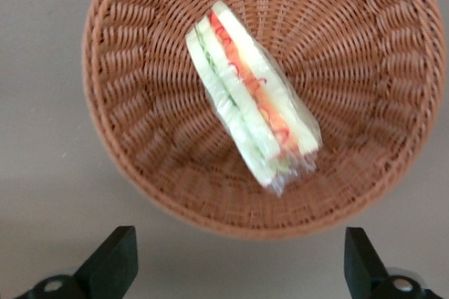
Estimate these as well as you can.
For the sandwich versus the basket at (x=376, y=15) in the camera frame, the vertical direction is down.
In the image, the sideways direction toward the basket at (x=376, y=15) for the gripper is right.
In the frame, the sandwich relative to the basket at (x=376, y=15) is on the left.
